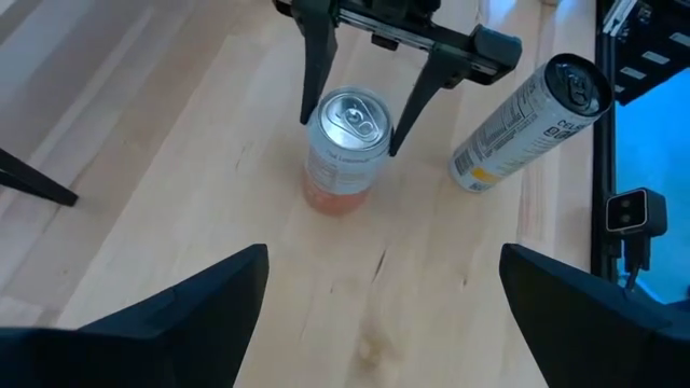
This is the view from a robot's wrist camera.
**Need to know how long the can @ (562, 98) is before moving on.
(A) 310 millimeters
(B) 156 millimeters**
(B)

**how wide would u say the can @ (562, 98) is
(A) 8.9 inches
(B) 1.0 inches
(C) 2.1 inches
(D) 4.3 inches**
(C)

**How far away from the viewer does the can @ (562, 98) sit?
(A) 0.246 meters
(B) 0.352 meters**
(A)

